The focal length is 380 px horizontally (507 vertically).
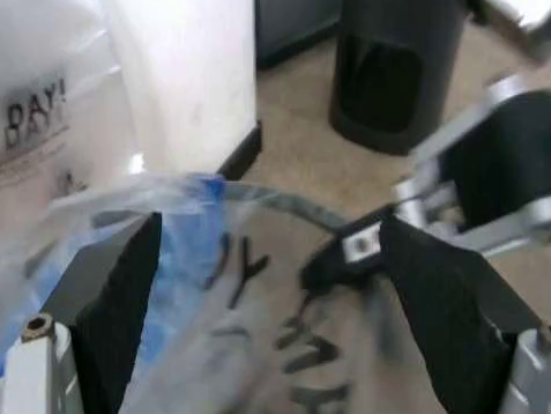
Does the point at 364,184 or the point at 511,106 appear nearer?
the point at 511,106

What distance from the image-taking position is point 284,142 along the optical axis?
849 millimetres

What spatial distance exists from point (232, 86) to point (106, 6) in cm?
29.2

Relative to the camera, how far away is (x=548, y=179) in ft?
0.399

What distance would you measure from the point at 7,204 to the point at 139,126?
0.199 metres

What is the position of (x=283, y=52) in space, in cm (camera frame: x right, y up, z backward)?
(1.9, 30.7, -102.3)

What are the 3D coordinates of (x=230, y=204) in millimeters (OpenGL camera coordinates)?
(-24, 1, -194)

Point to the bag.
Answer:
(188, 268)

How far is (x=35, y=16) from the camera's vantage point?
27.6 cm

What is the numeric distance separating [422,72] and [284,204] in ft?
1.995

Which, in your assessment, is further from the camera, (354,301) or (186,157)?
(186,157)

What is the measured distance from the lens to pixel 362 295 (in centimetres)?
19.6

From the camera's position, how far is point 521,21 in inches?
5.89

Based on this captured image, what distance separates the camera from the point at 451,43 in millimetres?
730

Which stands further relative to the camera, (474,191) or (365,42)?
(365,42)

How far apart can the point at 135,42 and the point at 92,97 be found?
0.130 metres

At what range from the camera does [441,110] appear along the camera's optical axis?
81.3 cm

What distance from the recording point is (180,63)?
520 millimetres
